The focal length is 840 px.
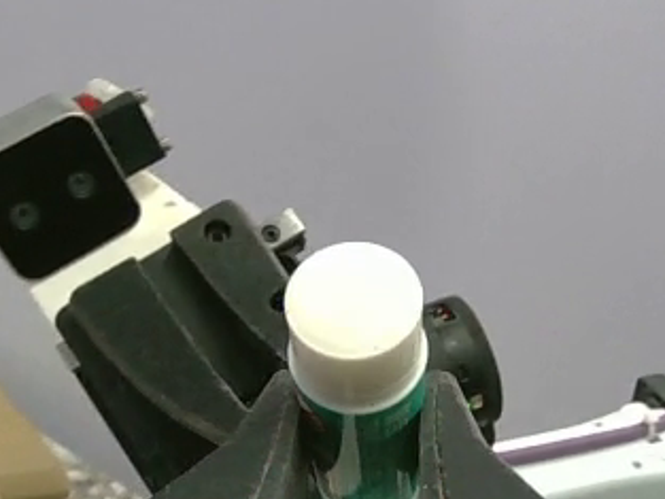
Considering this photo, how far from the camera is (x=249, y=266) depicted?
0.755 ft

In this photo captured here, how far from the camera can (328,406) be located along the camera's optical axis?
4.66 inches

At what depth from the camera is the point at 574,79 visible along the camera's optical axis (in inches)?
29.43

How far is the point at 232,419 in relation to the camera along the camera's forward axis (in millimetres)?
196

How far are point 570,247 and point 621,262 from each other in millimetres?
50

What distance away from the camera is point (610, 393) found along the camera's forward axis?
78.8 centimetres

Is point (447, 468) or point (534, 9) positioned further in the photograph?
point (534, 9)

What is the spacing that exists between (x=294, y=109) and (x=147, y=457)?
24.23 inches

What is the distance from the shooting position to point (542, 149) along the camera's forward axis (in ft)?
2.511

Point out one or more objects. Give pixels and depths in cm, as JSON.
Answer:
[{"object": "glue stick", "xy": [353, 351], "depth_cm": 10.9}]

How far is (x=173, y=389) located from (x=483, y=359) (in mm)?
150

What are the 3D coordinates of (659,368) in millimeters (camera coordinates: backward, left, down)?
(-774, -315, 114)

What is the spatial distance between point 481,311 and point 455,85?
21.6 cm

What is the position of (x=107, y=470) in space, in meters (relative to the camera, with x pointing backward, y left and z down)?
(-0.897, 0.238, 0.235)

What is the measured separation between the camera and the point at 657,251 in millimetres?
756

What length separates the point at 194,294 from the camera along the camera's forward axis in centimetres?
23.5

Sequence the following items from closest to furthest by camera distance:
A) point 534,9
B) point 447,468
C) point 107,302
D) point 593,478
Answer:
point 447,468 → point 107,302 → point 593,478 → point 534,9

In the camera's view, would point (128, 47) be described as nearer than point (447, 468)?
No
